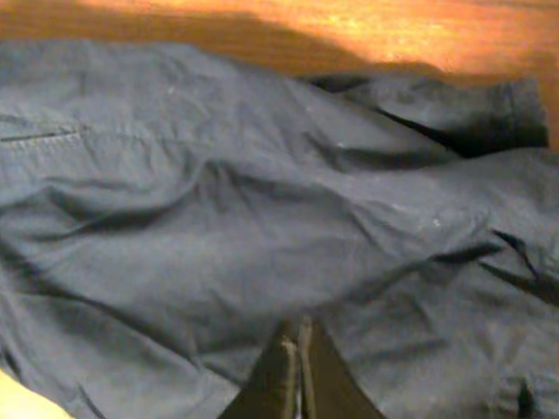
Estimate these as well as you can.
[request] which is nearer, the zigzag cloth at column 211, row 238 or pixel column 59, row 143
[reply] No zigzag cloth in view, so I can't say.
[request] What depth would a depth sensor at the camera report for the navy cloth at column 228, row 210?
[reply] The depth is 23.7 centimeters.
